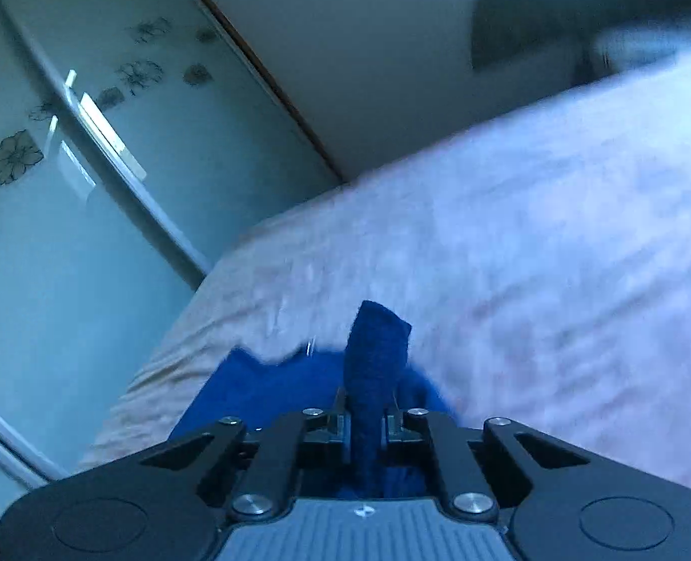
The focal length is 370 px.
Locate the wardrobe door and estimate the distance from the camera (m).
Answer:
(56, 180), 0.751 m

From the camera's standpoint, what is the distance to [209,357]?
16.53 inches

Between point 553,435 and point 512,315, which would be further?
point 512,315

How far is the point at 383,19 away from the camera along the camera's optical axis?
1096 millimetres

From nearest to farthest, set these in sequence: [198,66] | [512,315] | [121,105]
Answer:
[512,315] → [121,105] → [198,66]

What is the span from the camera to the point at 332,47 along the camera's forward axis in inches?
48.47

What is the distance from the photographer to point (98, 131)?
816 mm

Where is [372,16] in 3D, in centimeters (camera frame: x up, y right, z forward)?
(94.7, 8.1, 110.1)

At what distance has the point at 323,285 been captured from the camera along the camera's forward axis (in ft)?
1.284

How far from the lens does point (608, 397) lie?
127mm

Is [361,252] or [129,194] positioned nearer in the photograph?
[361,252]

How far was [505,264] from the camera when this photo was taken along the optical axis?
24.2 centimetres

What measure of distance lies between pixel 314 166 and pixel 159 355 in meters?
1.124

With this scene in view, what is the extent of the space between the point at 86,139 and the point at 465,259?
1.066 metres

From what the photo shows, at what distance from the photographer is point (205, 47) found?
1.172 m

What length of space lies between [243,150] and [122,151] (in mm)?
450

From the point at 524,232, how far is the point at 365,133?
1.306m

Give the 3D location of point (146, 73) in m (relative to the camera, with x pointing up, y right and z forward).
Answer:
(0.685, -0.657, 0.970)
